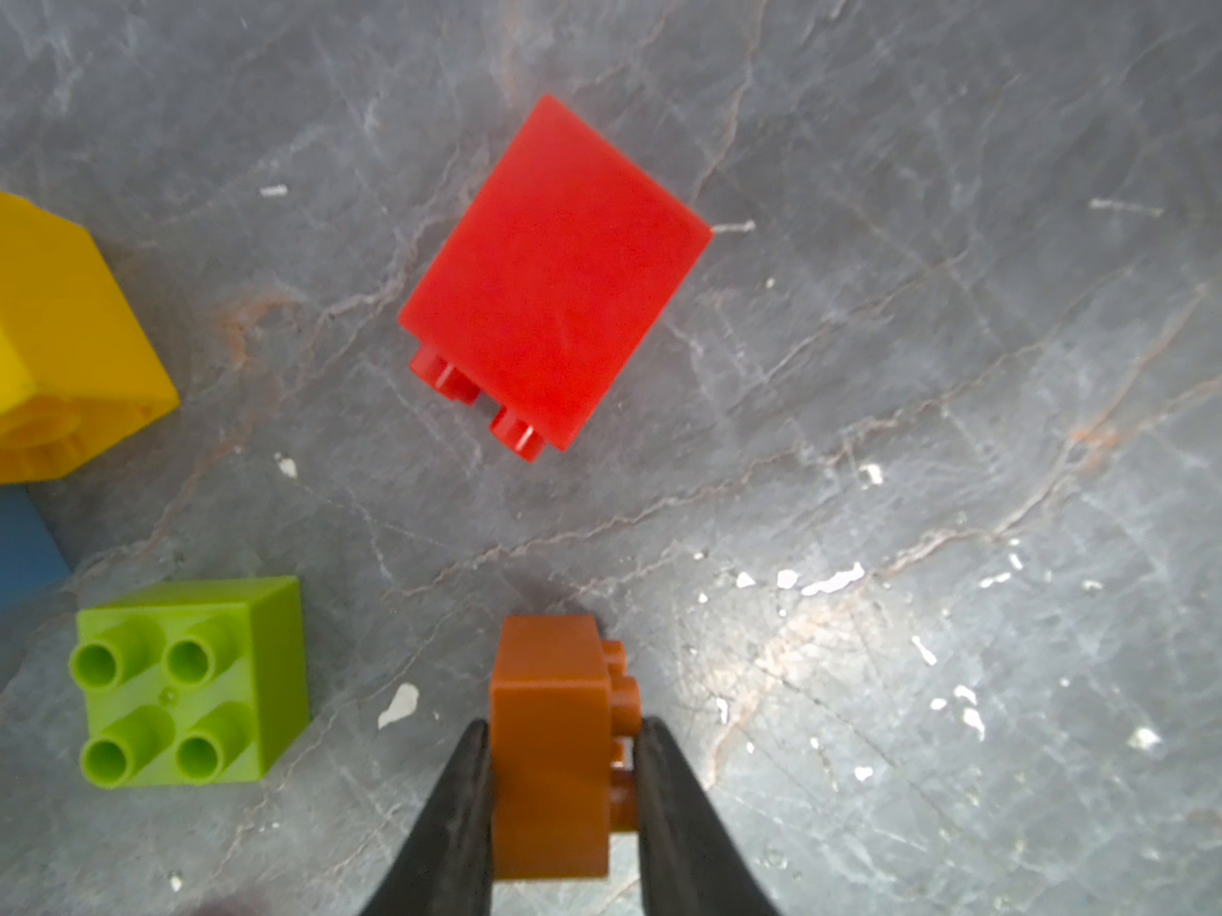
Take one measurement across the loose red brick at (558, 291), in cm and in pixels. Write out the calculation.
Actual size ~ 3.2 cm
Edges: (459, 223), (638, 346)
Size in the image = sqrt((638 - 459)**2 + (346 - 223)**2) = 217 px
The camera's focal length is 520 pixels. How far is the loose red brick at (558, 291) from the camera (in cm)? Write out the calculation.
Depth = focal length * actual size / size in the image = 520 * 3.2 / 217 = 7.7 cm
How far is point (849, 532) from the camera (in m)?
0.113
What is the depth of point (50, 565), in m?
0.109
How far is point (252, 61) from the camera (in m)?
0.105
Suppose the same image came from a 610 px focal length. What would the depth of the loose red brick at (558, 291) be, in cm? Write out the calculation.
Depth = focal length * actual size / size in the image = 610 * 3.2 / 217 = 9.0 cm
